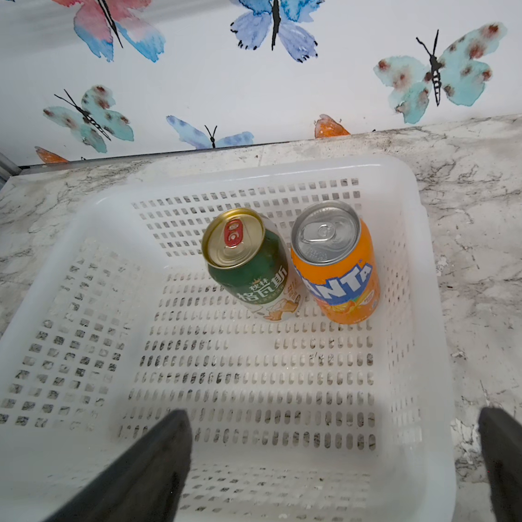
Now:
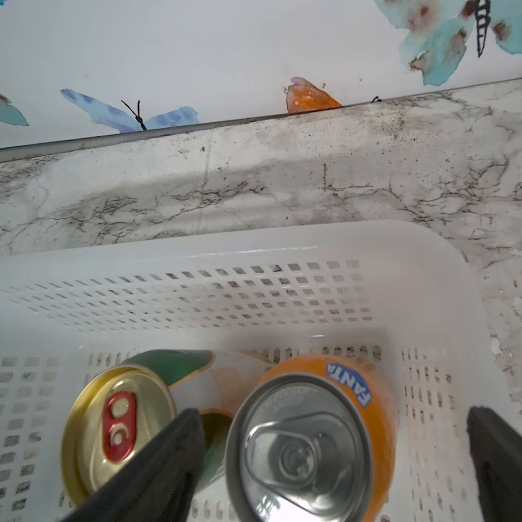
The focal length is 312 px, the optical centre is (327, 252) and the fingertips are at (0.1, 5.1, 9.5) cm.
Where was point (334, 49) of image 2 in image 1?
[347, 97]
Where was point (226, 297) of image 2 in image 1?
[278, 214]
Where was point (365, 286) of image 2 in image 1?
[361, 202]
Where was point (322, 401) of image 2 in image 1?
[338, 210]
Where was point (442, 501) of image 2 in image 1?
[399, 298]
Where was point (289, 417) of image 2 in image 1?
[322, 218]
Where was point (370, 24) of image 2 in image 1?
[369, 84]
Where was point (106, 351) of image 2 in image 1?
[180, 272]
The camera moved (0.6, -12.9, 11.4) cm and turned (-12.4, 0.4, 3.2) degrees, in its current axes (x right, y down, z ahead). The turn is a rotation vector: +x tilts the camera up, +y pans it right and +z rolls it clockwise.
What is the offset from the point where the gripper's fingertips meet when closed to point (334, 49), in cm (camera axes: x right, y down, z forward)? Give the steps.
Match in image 1: (347, 97)
Lens distortion: small, but non-square pixels can throw off triangulation
Depth ~ 25.8 cm
Right of the camera ~ 0.6 cm
Down from the camera ~ -15.7 cm
Offset = (right, down, depth) - fingertips = (0.6, -15.7, 25.8) - (0.1, 5.1, 9.5) = (0.5, -20.8, 16.3) cm
Between the fingers? no
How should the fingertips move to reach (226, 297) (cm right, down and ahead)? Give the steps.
Match in image 1: (278, 214)
Lens distortion: small
Corrected for the turn = (278, 214) rotated by (12.4, -0.4, -3.2) degrees = (269, 146)
Disparity in y = 146 - 297 = -151 px
Pixels from centre = 146 - 252 = -106 px
Depth = (focal length * move down - pixels from centre * move ahead) / disparity = (312 * (-12.9) - (-106) * 11.4) / (-151) = (-4024.8 - (-1208.4)) / (-151) = -2816.4 / (-151) = 18.7 cm
Right of the camera ~ -6.0 cm
Down from the camera ~ 2.5 cm
Offset = (right, down, depth) - fingertips = (-6.0, 2.5, 18.7) - (0.1, 5.1, 9.5) = (-6.1, -2.6, 9.2) cm
Between the fingers? no
